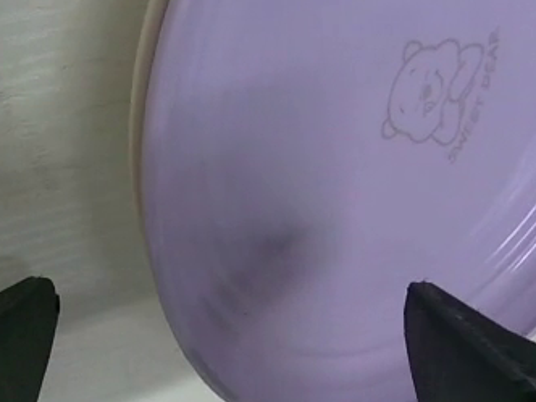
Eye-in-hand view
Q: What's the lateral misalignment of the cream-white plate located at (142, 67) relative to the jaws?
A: Left by 16 millimetres.
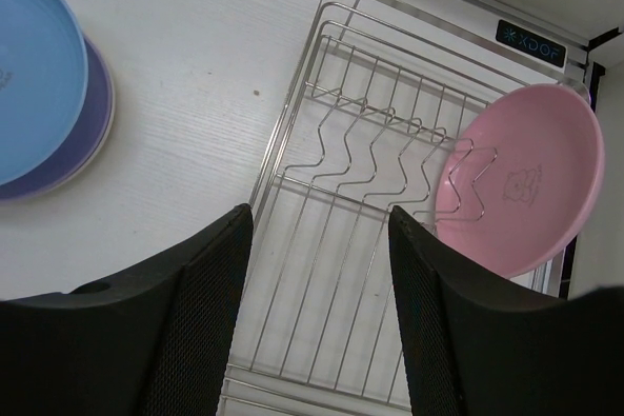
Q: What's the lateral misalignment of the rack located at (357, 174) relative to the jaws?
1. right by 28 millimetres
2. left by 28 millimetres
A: 1
